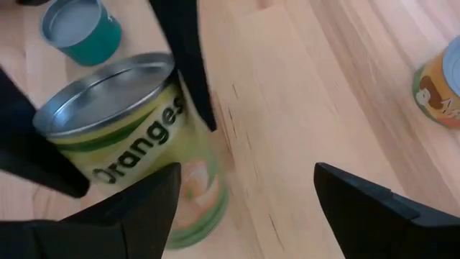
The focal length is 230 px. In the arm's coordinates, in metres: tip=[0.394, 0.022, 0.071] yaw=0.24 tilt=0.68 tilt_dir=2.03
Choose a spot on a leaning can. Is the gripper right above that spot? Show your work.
Leaning can: pixel (136, 151)
Going straight down, the gripper lands at: (259, 185)
Error right in the image ~ -0.045 m
Error up in the image ~ 0.006 m
Image right, in the arm's axes = (cos(yaw), sin(yaw)) = (cos(0.24), sin(0.24)) = (0.971, 0.238)
Image up, in the arm's axes = (-sin(yaw), cos(yaw)) = (-0.238, 0.971)
Move = error right * image right + error up * image up = -0.045 * (0.971, 0.238) + 0.006 * (-0.238, 0.971) = (-0.045, -0.005) m
New position = tip + move = (0.394, 0.022) + (-0.045, -0.005) = (0.349, 0.017) m
Distance to move = sqrt((-0.045)**2 + (-0.005)**2) = 0.045 m
Lined up (within 0.02 m)? 0.045 >= 0.02, so no
